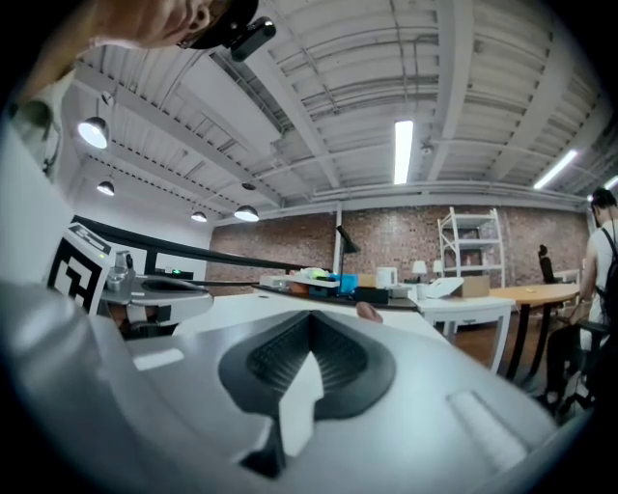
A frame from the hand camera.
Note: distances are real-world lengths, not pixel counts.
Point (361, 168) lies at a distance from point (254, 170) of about 2.36 metres.
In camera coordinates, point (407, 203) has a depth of 2.71 metres.
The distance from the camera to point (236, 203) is 4.72 metres.
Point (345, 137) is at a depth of 2.02 metres.
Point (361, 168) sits 2.65 metres from the camera.
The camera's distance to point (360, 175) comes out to 2.84 metres.
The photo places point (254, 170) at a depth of 3.04 metres.
